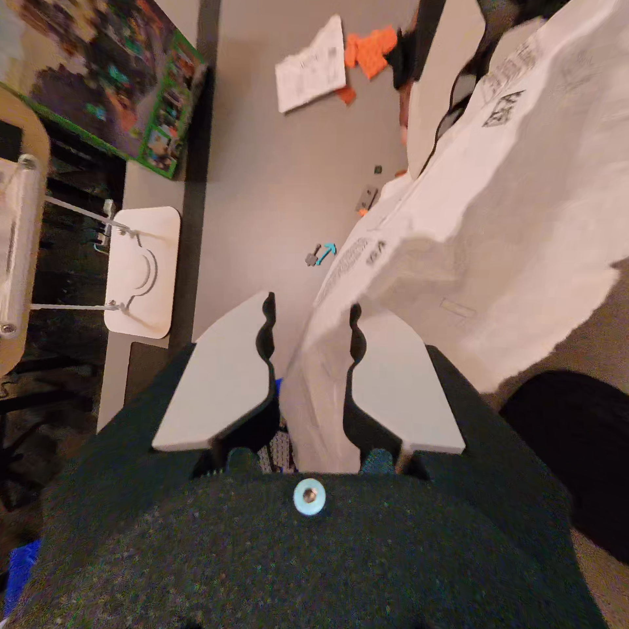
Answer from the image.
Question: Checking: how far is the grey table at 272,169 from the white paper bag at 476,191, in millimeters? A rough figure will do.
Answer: ~358 millimetres

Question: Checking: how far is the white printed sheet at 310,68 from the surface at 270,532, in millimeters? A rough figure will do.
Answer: ~486 millimetres

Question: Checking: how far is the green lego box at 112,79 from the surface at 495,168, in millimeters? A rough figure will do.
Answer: ~481 millimetres

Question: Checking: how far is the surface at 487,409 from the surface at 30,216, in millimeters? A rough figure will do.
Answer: ~466 millimetres

